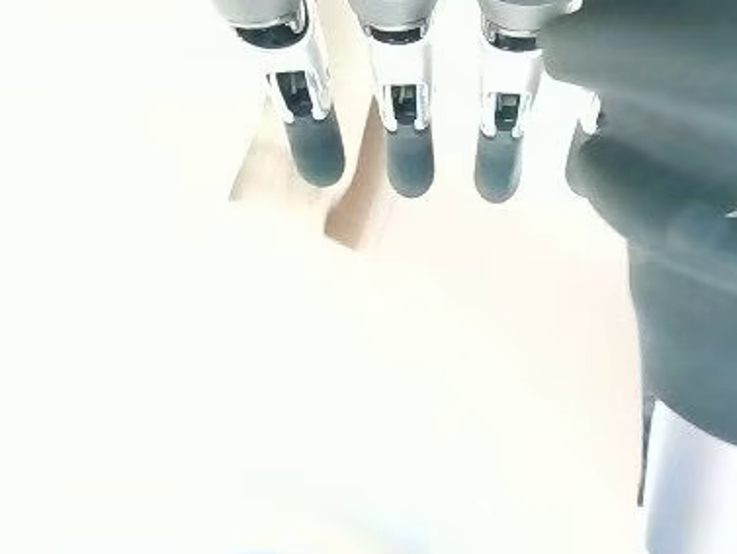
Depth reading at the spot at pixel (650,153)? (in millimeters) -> About 53 mm
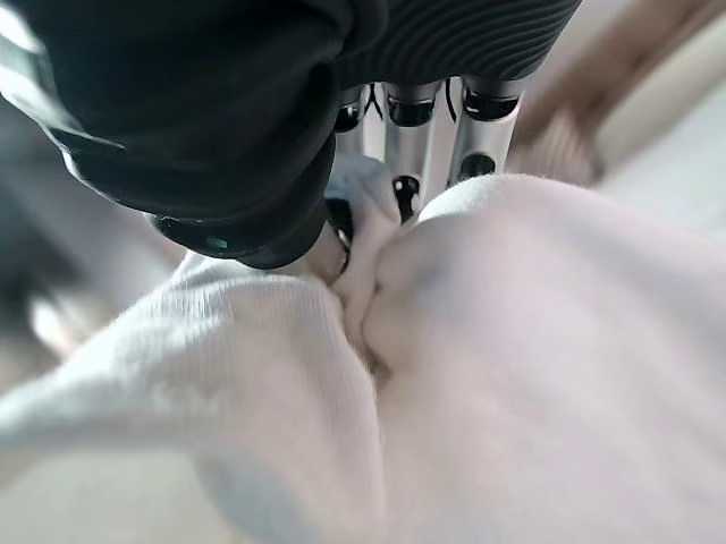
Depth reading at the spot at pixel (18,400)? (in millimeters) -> About 68 mm
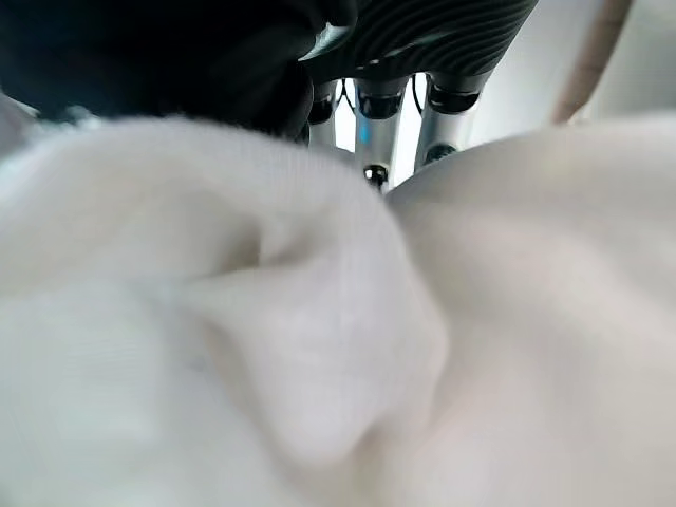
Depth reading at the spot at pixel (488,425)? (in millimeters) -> About 47 mm
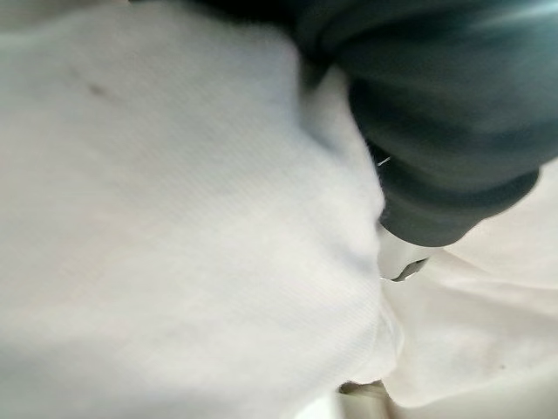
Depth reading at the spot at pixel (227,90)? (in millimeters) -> About 48 mm
